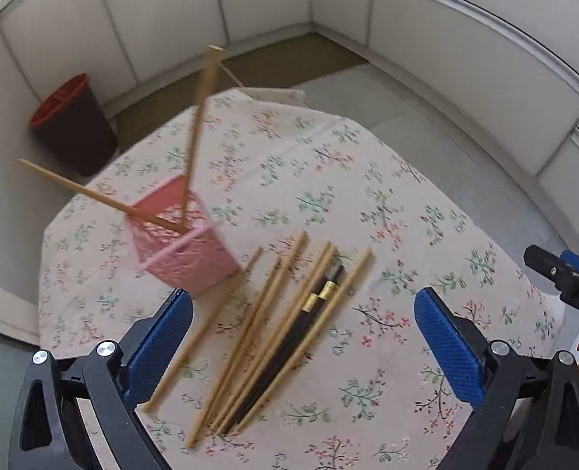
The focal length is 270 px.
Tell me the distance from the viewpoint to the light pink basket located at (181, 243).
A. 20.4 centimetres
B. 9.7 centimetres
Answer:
A. 20.4 centimetres
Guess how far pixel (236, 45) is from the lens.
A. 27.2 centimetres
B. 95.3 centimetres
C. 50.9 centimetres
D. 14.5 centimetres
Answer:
B. 95.3 centimetres
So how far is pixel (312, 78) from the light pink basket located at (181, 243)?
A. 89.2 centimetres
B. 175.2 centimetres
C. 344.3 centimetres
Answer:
A. 89.2 centimetres
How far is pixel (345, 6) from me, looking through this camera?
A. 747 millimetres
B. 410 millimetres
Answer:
A. 747 millimetres
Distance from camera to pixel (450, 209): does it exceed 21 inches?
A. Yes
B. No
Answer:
B. No
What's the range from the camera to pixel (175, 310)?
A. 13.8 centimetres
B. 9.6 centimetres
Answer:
B. 9.6 centimetres
